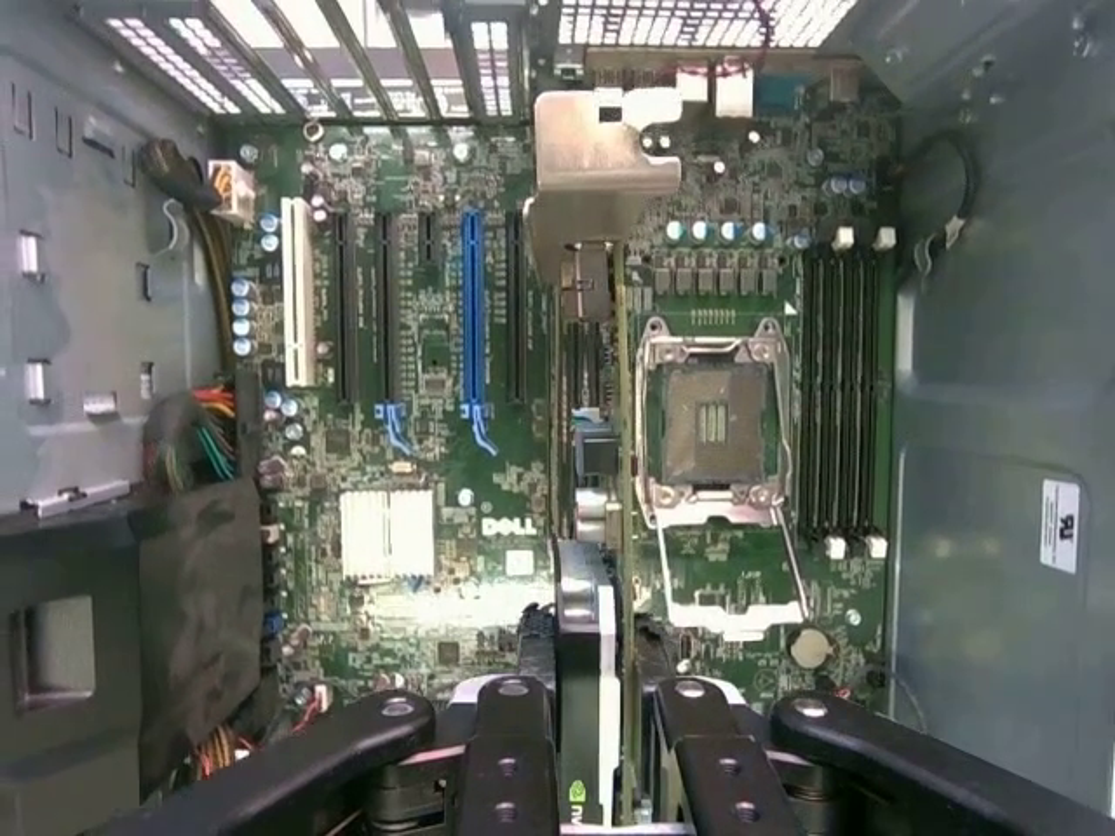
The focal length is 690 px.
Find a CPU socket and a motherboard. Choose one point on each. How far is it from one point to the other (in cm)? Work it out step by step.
CPU socket: at (709, 392), depth ~ 33.4 cm
Motherboard: at (405, 340), depth ~ 32.9 cm
Gap across the image ~ 14.9 cm
Depth gap = 33.4 - 32.9 = 0.5 cm
Distance = sqrt(gap across the image**2 + depth gap**2) = sqrt(14.9**2 + 0.5**2) = 14.9 cm
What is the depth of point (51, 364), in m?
0.22
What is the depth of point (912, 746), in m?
0.09
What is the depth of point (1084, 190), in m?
0.21
